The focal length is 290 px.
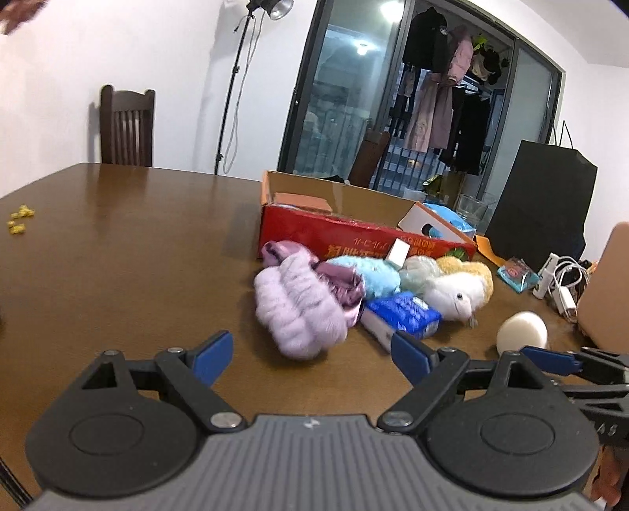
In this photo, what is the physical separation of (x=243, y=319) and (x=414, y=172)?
3.917 metres

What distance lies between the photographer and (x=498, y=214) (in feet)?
2.276

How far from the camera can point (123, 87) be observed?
28.74 inches

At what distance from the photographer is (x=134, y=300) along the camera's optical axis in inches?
9.49

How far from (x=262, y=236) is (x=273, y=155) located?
1.711 meters

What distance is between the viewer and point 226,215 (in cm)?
47.6

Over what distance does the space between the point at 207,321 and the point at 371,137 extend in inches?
70.97

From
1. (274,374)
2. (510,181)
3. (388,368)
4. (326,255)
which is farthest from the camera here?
(510,181)

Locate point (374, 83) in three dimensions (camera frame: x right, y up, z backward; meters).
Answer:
(0.451, 1.319, -1.848)

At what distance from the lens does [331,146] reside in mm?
2080

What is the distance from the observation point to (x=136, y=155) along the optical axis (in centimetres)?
92.6

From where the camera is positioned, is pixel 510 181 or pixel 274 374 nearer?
pixel 274 374

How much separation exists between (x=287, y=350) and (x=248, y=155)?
6.107 ft

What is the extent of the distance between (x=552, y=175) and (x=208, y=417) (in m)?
0.763

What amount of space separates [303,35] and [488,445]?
2132 millimetres

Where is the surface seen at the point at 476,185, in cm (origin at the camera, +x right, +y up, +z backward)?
(192.3, 91.3, -300.4)

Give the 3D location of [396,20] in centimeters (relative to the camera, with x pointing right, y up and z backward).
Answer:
(61.4, 179.4, -156.0)

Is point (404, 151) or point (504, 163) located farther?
point (404, 151)

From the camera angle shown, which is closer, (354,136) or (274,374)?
(274,374)

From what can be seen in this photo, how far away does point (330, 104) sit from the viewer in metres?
1.909

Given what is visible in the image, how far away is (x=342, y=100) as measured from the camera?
190.3 cm

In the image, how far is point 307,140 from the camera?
201.9 centimetres

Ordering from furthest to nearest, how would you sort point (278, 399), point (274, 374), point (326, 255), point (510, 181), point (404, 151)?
1. point (404, 151)
2. point (510, 181)
3. point (326, 255)
4. point (274, 374)
5. point (278, 399)
